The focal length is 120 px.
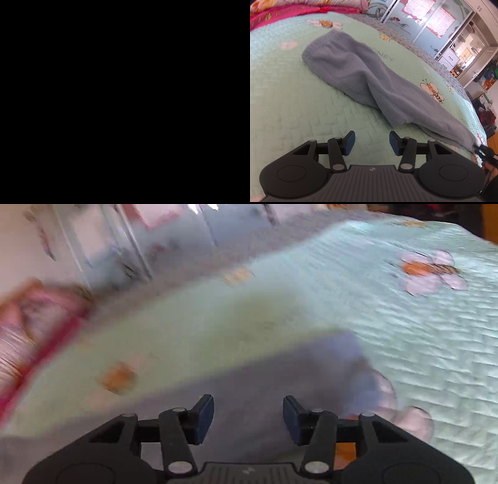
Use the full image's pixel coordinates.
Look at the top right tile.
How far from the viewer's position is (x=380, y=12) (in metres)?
1.590

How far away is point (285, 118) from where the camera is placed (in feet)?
0.396

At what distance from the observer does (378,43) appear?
1.563ft

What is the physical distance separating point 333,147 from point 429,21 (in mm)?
2326

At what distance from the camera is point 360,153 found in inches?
5.75

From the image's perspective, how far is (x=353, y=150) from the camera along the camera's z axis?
14.5 cm

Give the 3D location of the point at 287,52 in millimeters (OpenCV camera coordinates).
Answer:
(-193, -122, 190)

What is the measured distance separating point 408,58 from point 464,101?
612mm

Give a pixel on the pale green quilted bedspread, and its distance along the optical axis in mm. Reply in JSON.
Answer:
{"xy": [288, 101], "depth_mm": 137}

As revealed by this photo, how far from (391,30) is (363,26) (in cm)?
59.4

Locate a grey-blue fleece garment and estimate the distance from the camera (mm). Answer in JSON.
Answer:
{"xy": [349, 68], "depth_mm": 205}

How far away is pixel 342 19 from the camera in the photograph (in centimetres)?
51.3

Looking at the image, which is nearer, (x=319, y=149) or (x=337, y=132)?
(x=319, y=149)

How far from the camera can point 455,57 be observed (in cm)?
170.2

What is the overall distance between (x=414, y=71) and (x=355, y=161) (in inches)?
17.24

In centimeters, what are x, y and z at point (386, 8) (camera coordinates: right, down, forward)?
(25.4, -173.8, 151.3)

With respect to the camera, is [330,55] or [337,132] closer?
[337,132]

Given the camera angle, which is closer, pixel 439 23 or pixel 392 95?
pixel 392 95

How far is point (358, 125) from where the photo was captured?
0.172 metres
